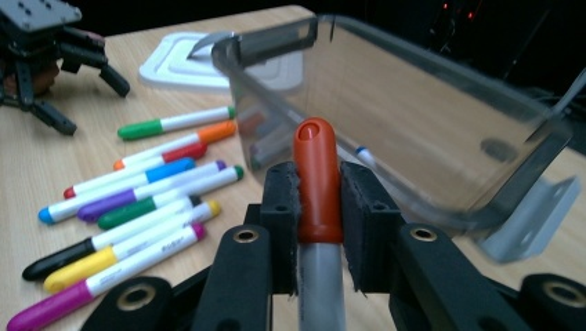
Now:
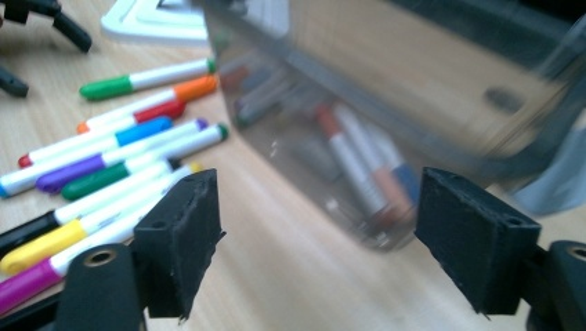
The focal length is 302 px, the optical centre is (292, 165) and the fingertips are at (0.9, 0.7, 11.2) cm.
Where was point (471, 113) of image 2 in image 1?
[465, 163]
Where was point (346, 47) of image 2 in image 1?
[352, 95]
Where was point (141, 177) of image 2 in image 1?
[166, 211]
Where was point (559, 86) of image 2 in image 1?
[533, 145]
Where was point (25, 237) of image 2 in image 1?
[66, 260]
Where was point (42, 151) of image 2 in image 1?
[84, 184]
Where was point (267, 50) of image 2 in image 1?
[273, 105]
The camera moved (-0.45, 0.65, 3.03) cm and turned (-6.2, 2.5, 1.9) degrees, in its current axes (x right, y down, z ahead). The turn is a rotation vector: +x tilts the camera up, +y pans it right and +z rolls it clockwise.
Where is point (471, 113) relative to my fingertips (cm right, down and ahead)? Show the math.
Same point in image 1: (465, 163)
Lens distortion: small
Corrected for the turn = (465, 163) rotated by (6.2, -2.5, -1.9) degrees = (448, 125)
Shift in x = 448 - 471 = -23 px
Pixels from centre = 448 - 292 = 156 px
Depth = (focal length · move right - pixels from centre · move ahead) / shift = (302 · (-0.45) - 156 · 3.03) / (-23) = (-135.9 - 472.68) / (-23) = -608.58 / (-23) = 26.5 cm
Right of the camera ≈ 15.9 cm
Down from the camera ≈ -4.6 cm
Offset = (right, down, depth) - fingertips = (15.9, -4.6, 26.5) - (0.9, 0.7, 11.2) = (15.0, -5.3, 15.3) cm
Between the fingers? no
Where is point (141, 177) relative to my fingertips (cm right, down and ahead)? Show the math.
Same point in image 1: (166, 211)
Lens distortion: small
Corrected for the turn = (166, 211) rotated by (6.2, -2.5, -1.9) degrees = (153, 183)
Shift in x = 153 - 141 = 12 px
Pixels from centre = 153 - 292 = -139 px
Depth = (focal length · move right - pixels from centre · move ahead) / shift = (302 · (-0.45) - (-139) · 3.03) / 12 = (-135.9 - (-421.17)) / 12 = 285.27 / 12 = 23.8 cm
Right of the camera = (x - centre x) · depth / focal length = (141 - 292) · 23.8 / 302 = -11.9 cm
Down from the camera = (y - centre y) · depth / focal length = (177 - 165) · 23.8 / 302 = 0.9 cm
Offset = (right, down, depth) - fingertips = (-11.9, 0.9, 23.8) - (0.9, 0.7, 11.2) = (-12.8, 0.2, 12.6) cm
Between the fingers? no
